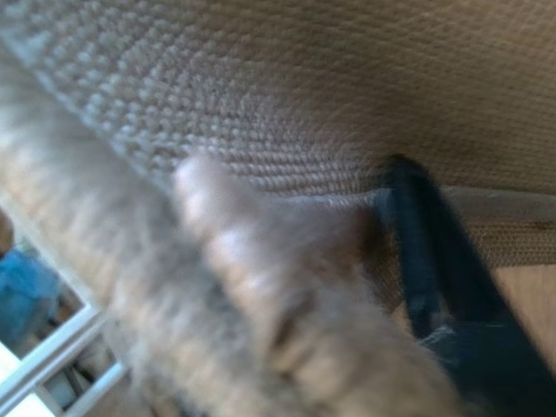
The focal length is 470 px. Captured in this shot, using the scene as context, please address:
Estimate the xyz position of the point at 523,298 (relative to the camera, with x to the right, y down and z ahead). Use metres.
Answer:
(0.257, 0.095, 0.473)

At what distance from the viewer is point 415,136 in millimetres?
123

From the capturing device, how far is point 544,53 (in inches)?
4.95

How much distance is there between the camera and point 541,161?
13.9 cm

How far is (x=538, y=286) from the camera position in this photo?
448mm

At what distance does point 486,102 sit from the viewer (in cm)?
12.6

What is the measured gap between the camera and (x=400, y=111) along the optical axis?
0.387 feet

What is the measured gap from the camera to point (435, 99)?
120 millimetres

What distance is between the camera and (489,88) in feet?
0.409

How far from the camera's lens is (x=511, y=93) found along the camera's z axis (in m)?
0.127
